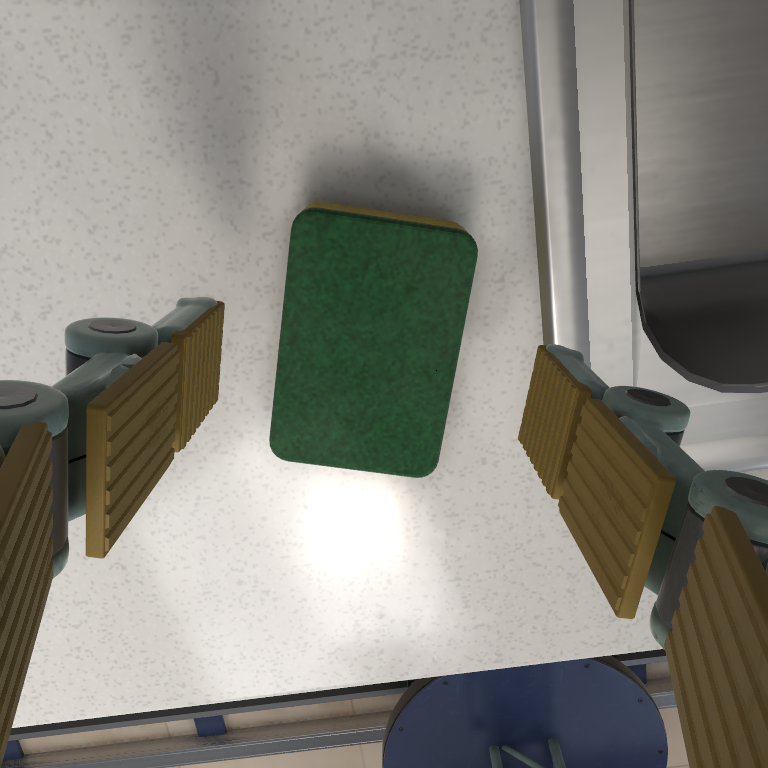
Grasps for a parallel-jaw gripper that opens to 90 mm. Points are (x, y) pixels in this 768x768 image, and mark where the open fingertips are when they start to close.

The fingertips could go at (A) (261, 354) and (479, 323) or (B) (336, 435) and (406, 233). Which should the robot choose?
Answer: A

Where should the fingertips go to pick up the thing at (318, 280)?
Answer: [[257, 319], [479, 350]]

